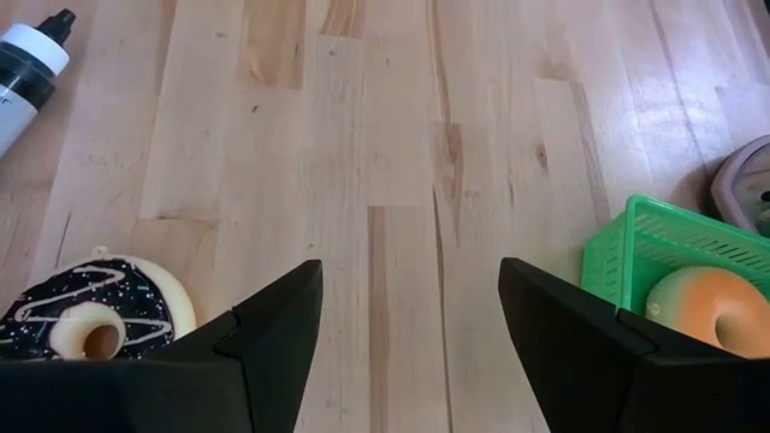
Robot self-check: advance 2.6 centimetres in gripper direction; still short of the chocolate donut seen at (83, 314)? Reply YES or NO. YES
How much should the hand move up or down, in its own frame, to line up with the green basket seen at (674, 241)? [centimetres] down by 4 centimetres
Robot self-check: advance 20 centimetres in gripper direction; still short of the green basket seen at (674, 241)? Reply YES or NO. NO
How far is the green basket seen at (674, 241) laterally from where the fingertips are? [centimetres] right by 17 centimetres
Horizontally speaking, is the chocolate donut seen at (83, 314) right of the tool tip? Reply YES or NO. NO
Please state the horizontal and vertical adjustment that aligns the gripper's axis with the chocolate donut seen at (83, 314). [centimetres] left by 15 centimetres and down by 5 centimetres
